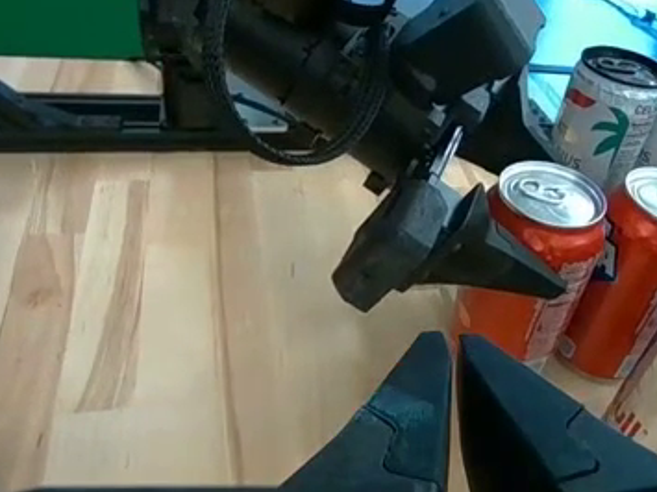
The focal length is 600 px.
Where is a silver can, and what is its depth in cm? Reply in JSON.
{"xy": [615, 98], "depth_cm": 34.4}
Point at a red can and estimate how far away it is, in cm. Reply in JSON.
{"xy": [548, 202], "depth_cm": 29.6}
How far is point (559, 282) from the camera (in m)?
0.285
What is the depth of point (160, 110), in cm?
57.4
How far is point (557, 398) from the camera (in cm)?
7.7
